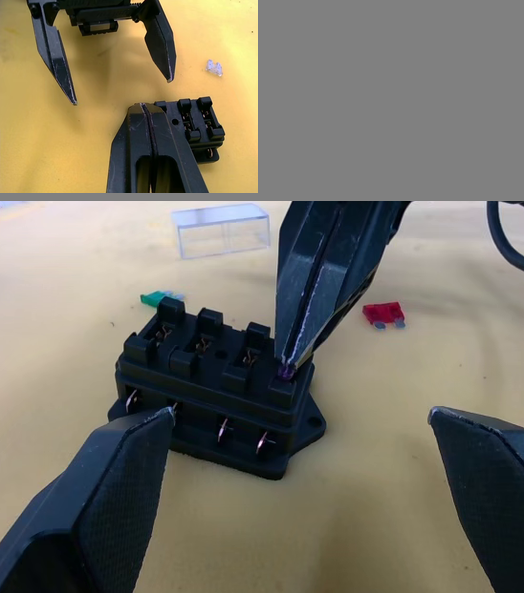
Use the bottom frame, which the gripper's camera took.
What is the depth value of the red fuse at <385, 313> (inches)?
Approximately 8.0 inches.
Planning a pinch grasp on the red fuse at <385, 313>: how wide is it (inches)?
Something like 0.8 inches.
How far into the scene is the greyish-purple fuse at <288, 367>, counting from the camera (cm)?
Approximately 11.8 centimetres.
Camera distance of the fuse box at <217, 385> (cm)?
That's 12.6 centimetres.
